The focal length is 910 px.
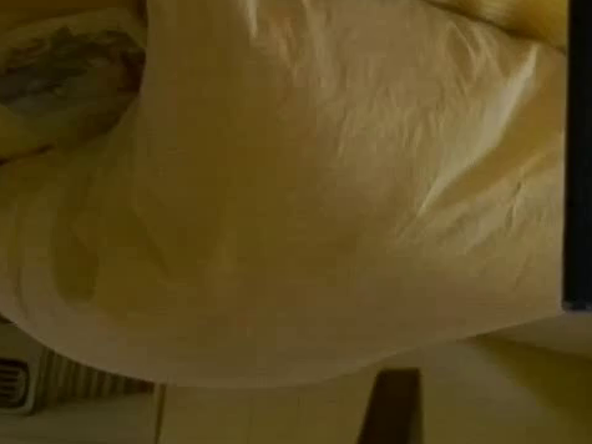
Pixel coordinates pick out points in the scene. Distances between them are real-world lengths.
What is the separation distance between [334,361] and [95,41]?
0.27m

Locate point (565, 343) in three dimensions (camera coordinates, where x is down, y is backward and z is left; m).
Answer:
(0.239, -1.740, -0.526)

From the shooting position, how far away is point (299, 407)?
1.54 metres

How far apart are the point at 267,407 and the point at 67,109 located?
89.2 centimetres

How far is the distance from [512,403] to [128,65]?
4.265 feet

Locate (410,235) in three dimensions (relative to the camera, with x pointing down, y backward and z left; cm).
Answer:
(0.8, -54.6, -6.8)

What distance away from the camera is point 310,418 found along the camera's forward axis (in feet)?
5.07

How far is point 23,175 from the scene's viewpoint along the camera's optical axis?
2.653 feet

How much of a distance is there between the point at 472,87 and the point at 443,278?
12.3cm

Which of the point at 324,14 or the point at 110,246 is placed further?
the point at 110,246

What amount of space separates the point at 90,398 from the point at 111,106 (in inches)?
29.19

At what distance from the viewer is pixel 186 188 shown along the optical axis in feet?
1.80

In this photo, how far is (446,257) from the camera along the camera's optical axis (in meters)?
0.56

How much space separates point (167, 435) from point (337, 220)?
96.1 centimetres

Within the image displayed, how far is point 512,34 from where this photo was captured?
573 mm

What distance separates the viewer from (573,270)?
0.23 meters

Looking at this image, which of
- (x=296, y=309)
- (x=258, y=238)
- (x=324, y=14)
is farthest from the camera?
(x=296, y=309)

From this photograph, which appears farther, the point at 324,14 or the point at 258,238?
the point at 258,238

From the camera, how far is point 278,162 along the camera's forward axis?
0.52 meters

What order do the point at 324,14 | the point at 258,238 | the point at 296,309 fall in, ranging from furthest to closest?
the point at 296,309 → the point at 258,238 → the point at 324,14

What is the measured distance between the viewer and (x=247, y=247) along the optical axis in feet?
1.80

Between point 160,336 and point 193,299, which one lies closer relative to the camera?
point 193,299

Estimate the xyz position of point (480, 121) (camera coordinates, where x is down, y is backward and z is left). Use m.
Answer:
(-0.060, -0.535, -0.108)
